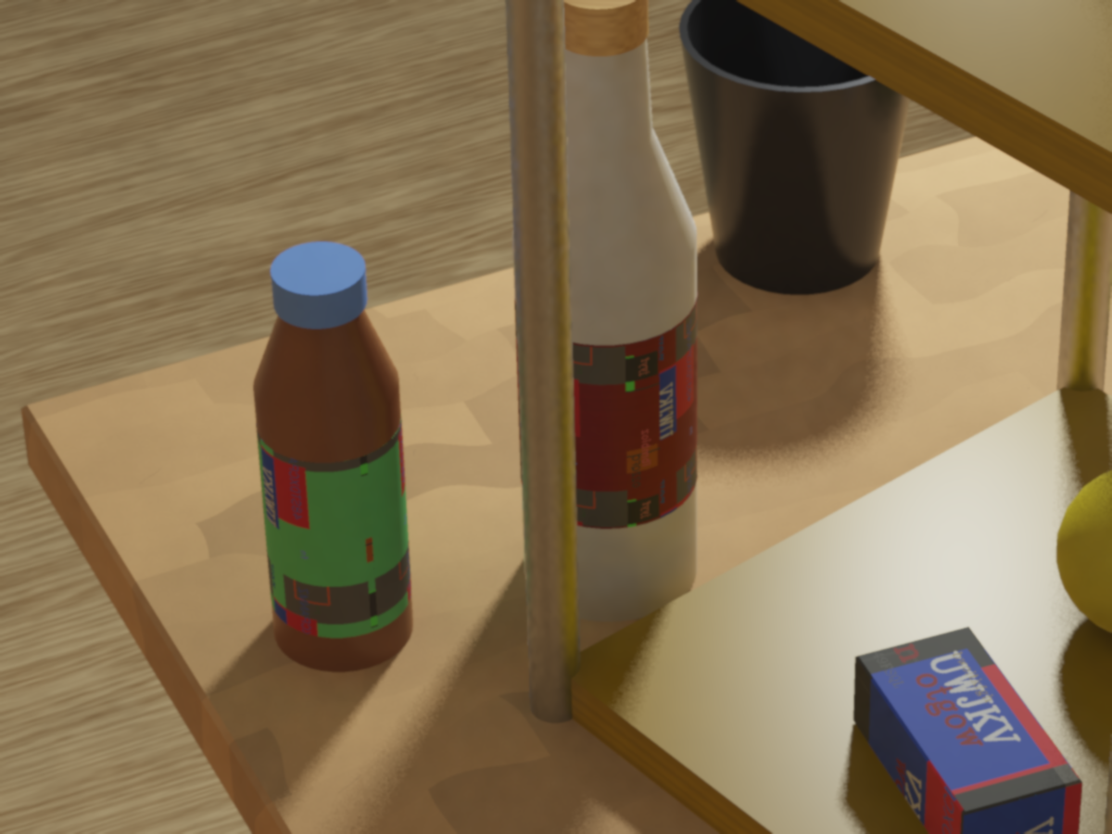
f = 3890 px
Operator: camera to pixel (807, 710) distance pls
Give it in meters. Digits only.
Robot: 1.25
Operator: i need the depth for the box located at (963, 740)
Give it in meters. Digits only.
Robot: 1.20
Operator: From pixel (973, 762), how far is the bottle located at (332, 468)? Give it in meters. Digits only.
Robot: 0.23
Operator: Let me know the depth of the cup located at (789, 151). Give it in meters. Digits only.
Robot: 1.43
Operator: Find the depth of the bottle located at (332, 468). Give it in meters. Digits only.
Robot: 1.25
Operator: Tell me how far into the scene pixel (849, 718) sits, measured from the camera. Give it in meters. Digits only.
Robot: 1.25
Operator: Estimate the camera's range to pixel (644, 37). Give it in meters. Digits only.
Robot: 1.21
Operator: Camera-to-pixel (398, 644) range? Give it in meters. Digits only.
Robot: 1.31
